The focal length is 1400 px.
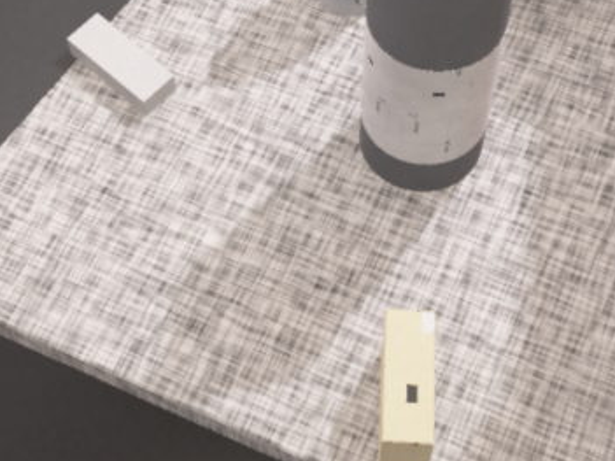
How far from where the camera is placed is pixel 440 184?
98.8 cm

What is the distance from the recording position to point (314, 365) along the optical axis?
936 millimetres

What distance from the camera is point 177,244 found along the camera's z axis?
976 millimetres

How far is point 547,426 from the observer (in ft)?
3.01

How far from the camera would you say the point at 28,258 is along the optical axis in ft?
3.19
